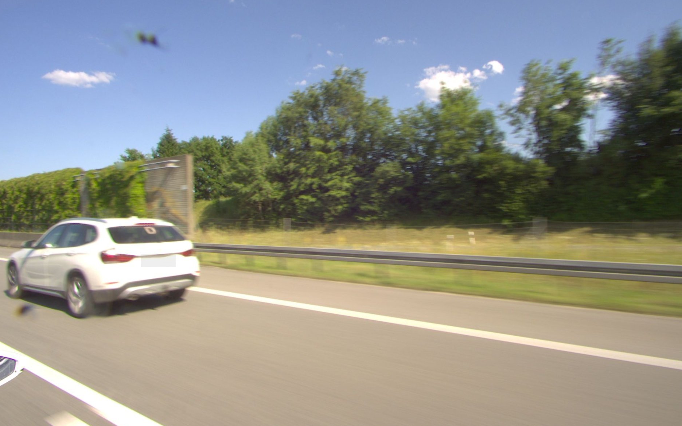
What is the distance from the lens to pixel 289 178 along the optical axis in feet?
148

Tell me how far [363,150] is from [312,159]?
6.80 meters

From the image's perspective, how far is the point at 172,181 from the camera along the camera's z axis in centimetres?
1678

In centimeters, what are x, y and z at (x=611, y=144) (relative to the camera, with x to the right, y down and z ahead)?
(1971, -480, 2618)

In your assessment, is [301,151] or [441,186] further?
[301,151]

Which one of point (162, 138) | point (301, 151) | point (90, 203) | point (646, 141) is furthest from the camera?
point (162, 138)

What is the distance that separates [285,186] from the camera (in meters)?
44.1

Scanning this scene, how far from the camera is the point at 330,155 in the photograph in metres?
39.4

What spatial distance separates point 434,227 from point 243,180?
2482 cm

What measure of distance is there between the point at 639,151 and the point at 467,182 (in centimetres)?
1262

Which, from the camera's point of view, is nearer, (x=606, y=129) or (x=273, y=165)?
(x=606, y=129)

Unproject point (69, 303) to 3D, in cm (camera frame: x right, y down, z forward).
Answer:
(-486, 156, 640)

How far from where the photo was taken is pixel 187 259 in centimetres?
551

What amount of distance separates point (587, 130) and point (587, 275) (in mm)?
29384

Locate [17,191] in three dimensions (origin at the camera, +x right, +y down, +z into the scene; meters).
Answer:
(-23.63, -1.51, 26.21)

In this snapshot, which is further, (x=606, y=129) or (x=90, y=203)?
(x=606, y=129)

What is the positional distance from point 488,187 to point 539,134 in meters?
6.16

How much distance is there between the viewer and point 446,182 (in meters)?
32.6

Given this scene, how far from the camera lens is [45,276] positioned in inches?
244

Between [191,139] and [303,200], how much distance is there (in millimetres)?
37378

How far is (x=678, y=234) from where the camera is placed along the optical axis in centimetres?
2350

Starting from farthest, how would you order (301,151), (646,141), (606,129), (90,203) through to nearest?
(301,151), (606,129), (646,141), (90,203)

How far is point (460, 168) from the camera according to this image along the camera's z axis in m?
32.8
